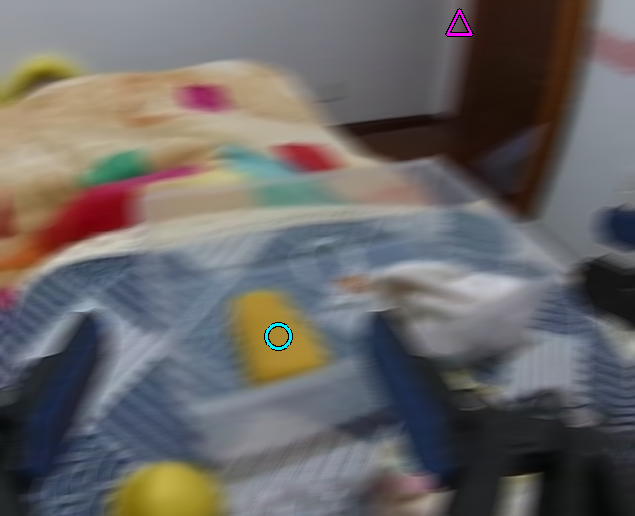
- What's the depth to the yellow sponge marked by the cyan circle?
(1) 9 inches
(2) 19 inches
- 1
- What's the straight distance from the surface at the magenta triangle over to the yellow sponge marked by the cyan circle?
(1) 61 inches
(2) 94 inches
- 2
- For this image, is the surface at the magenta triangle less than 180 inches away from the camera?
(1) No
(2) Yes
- 2
